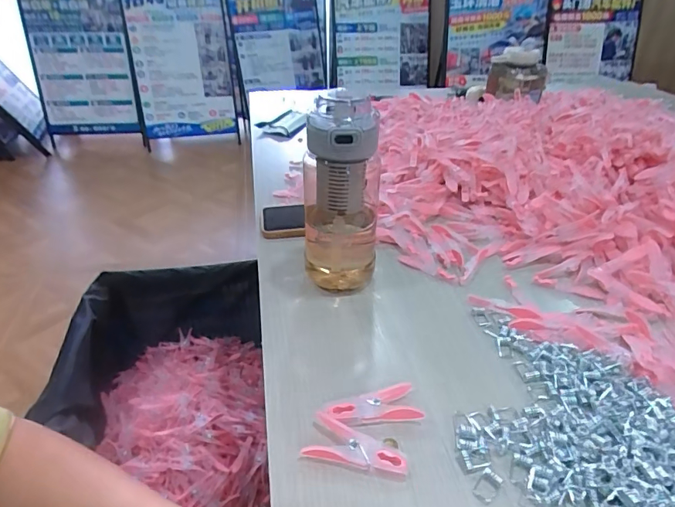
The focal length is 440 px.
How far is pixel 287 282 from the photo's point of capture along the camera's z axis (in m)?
0.530

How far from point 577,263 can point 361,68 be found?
2416mm

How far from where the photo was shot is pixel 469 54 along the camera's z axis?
2.045m

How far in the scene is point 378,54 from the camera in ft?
8.231

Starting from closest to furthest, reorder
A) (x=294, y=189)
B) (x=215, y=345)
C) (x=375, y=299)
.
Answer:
(x=375, y=299) < (x=294, y=189) < (x=215, y=345)

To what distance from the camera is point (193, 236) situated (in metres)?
1.945

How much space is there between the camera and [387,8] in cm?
216.9

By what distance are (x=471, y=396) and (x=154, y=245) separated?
1.811m

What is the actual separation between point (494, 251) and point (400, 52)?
7.124 feet

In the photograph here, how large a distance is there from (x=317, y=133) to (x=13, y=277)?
1799 mm

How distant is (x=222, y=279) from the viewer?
3.823ft

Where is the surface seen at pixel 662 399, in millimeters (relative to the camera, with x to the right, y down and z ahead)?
(273, 123, 367)

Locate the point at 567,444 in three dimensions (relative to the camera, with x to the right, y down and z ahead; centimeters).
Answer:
(17.6, 14.5, 33.3)

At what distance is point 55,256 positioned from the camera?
1872 mm

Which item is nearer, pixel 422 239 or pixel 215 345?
pixel 422 239

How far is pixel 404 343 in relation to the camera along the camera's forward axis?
445 mm

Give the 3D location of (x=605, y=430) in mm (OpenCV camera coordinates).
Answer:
(211, 139, 342)

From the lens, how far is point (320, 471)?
32.9 cm

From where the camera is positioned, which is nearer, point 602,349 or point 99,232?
point 602,349

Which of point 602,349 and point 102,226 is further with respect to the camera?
point 102,226

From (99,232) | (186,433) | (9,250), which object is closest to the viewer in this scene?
(186,433)

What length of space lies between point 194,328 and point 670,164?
111.4 cm

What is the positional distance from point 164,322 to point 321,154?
0.941 meters
